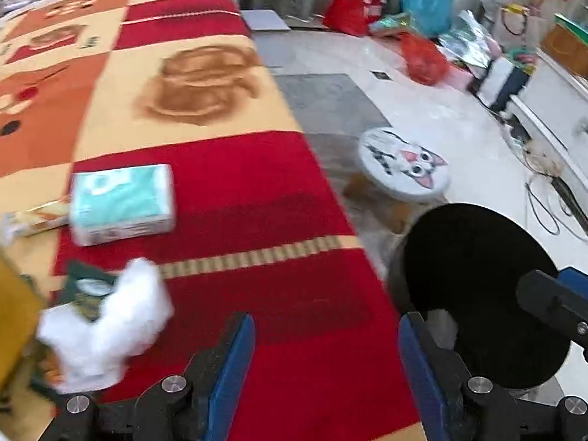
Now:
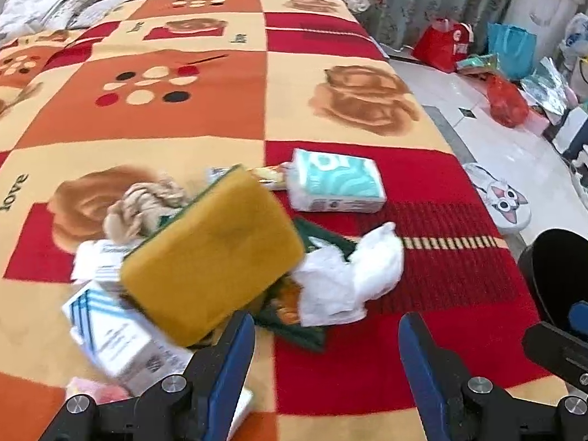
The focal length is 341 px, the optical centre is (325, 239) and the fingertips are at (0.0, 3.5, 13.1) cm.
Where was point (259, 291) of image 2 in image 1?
[16, 358]
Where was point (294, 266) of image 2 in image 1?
[33, 332]
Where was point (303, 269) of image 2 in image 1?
[43, 334]
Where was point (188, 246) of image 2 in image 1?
out of view
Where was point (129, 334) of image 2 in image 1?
out of view
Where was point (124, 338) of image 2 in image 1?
out of view
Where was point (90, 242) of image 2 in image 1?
out of view
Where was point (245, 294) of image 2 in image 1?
[2, 364]
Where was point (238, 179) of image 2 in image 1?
out of view
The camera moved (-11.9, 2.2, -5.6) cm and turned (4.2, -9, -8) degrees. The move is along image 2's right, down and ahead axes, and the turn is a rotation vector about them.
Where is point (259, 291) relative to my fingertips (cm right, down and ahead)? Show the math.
Match in image 1: (16, 358)
Lens distortion: too large to triangulate
Depth ≈ 19.2 cm
Right of the camera = (x - centre x) × depth / focal length = (259 - 325) × 19.2 / 341 = -3.7 cm
Down from the camera = (y - centre y) × depth / focal length = (291 - 239) × 19.2 / 341 = 2.9 cm
Offset = (right, down, depth) - fingertips = (-3.7, 2.9, 19.2) - (0.0, 3.5, 13.1) = (-3.7, -0.6, 6.1) cm
Between the fingers? no
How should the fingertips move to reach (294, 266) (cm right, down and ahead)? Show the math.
Match in image 1: (33, 332)
Lens distortion: too large to triangulate
Depth ≈ 20.2 cm
Right of the camera = (x - centre x) × depth / focal length = (294 - 325) × 20.2 / 341 = -1.8 cm
Down from the camera = (y - centre y) × depth / focal length = (266 - 239) × 20.2 / 341 = 1.6 cm
Offset = (right, down, depth) - fingertips = (-1.8, 1.6, 20.2) - (0.0, 3.5, 13.1) = (-1.8, -1.9, 7.1) cm
Between the fingers? no
